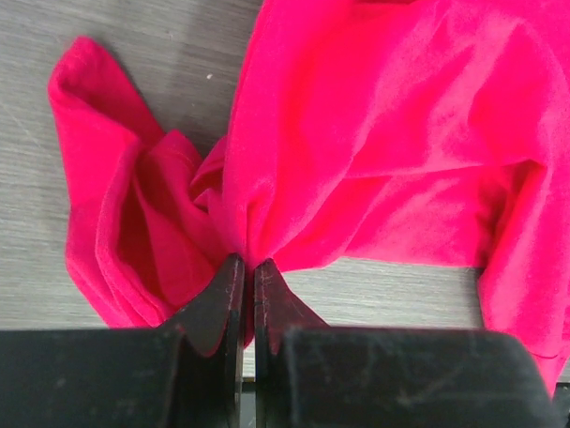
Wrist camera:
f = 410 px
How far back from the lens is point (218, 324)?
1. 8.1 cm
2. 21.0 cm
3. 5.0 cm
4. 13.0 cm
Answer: 1
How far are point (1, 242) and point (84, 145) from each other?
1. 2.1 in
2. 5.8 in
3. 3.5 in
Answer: 3
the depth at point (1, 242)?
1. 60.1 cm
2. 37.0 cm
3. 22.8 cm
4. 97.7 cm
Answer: 3
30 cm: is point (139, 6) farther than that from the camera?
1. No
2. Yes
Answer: 1
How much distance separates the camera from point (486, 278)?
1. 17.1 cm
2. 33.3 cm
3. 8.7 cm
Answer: 2
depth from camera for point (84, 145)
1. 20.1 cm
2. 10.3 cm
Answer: 1
